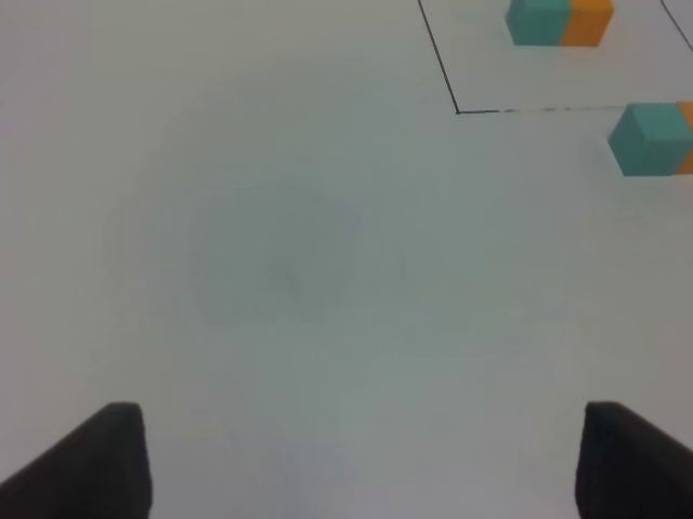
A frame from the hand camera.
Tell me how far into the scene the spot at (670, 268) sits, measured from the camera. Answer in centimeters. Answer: 45.4
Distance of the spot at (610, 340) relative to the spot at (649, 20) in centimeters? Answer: 36.6
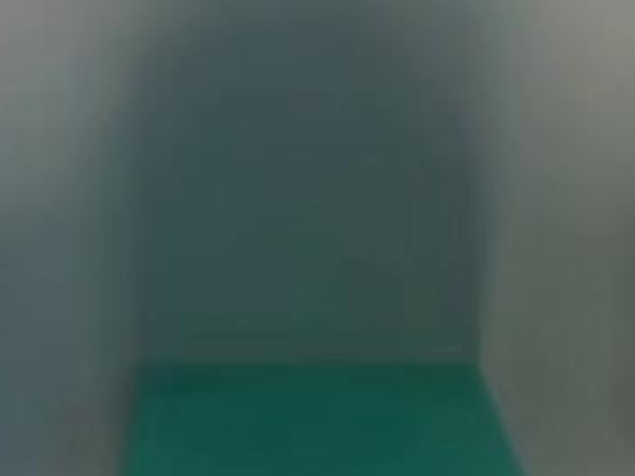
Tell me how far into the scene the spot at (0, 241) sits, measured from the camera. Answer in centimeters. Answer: 13.9
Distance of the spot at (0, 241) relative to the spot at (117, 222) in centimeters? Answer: 1.5
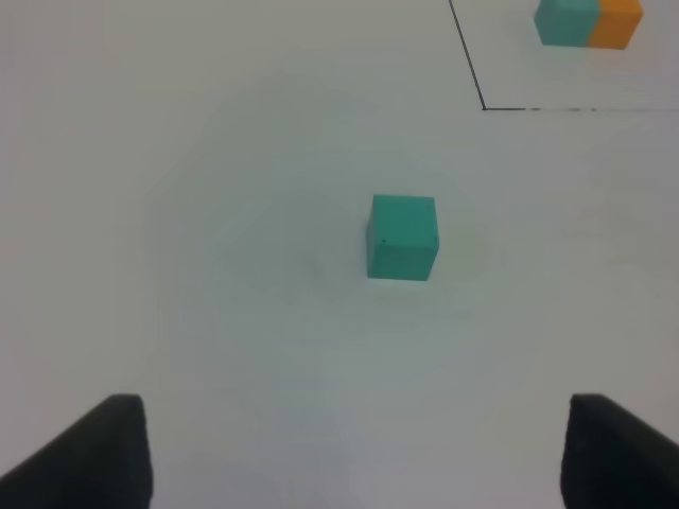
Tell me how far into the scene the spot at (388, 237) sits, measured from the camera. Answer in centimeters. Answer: 40.1
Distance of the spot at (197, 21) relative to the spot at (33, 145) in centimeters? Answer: 18.8
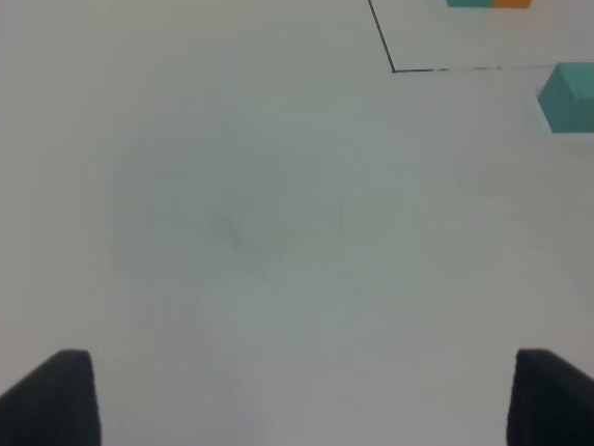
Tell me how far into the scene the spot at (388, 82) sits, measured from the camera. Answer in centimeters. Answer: 52.8
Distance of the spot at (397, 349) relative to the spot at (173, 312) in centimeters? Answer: 14.0
